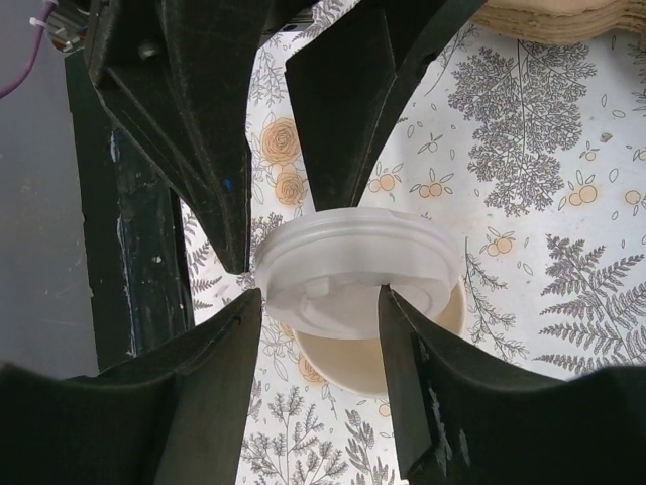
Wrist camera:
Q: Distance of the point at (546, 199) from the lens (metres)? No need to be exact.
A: It's 0.26 metres away.
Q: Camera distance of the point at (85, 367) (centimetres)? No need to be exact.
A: Roughly 42 centimetres from the viewpoint.
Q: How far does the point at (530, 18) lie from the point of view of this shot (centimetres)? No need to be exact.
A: 21 centimetres, roughly.
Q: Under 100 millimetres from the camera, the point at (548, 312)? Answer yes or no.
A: No
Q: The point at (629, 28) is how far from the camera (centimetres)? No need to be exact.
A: Depth: 21 centimetres.
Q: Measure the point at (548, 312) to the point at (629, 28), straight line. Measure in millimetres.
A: About 168 millimetres.
